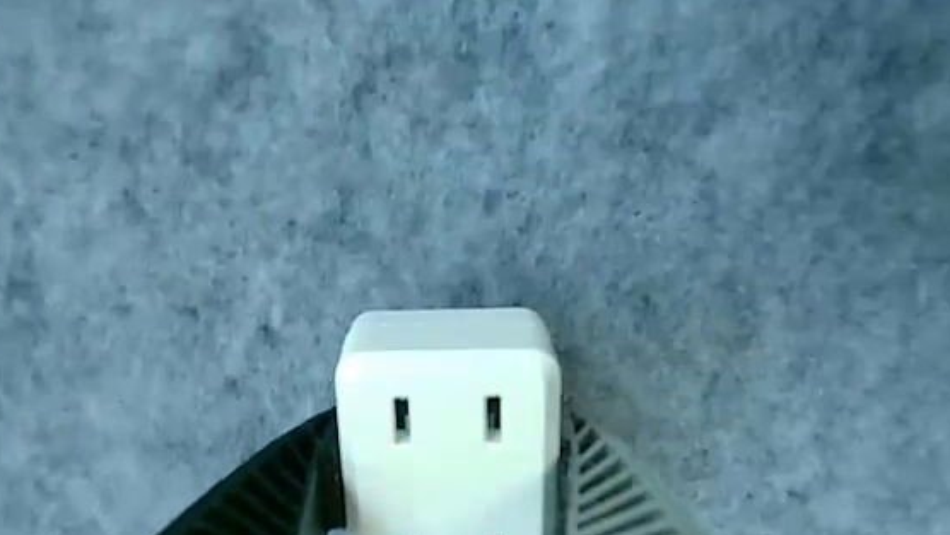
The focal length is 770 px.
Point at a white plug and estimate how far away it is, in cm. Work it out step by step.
Location: (450, 393)
Opposite edges: (346, 489), (554, 484)
Size in the image = √((554 − 346)² + (489 − 484)²) = 208 px
Physical size ≈ 3.1 cm
Depth = focal length × physical size ÷ size in the image = 770 × 3.1 ÷ 208 = 11.5 cm
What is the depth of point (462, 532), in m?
0.119
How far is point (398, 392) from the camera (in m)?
0.110
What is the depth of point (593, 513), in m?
0.102
